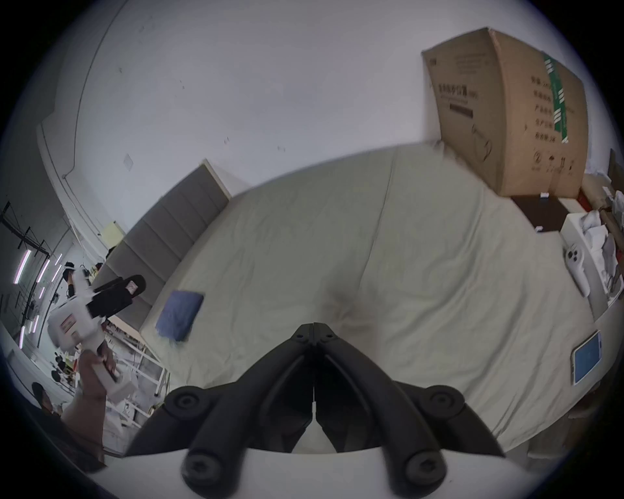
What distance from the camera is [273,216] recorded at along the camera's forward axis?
75.9 centimetres

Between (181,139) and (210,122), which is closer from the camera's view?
(210,122)

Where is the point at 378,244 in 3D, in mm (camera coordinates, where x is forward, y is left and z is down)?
(431, -163, -13)

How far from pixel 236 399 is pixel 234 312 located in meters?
0.471

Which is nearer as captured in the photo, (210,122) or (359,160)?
(359,160)

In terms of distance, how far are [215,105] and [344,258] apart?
1226 mm

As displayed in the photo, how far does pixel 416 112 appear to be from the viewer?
0.680m

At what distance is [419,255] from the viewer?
36.2 cm

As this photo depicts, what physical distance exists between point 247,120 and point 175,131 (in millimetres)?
683

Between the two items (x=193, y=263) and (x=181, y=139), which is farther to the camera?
(x=181, y=139)

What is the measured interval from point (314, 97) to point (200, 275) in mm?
1039

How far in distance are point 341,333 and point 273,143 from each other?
1.099m

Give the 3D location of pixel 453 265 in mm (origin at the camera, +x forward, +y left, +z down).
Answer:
(309, -292, 32)

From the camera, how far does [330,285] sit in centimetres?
40.6

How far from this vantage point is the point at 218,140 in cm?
102.1

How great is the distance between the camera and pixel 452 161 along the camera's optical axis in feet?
1.799

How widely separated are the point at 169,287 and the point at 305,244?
78.0 cm

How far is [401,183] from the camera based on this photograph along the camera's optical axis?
22.43 inches

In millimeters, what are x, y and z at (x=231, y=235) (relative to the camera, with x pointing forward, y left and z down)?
(813, 375, -68)

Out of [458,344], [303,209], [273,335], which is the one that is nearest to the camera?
[458,344]

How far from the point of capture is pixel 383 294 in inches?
13.31

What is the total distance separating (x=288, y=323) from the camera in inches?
14.89

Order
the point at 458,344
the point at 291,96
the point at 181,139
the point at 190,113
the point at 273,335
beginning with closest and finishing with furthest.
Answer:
the point at 458,344 → the point at 273,335 → the point at 291,96 → the point at 190,113 → the point at 181,139
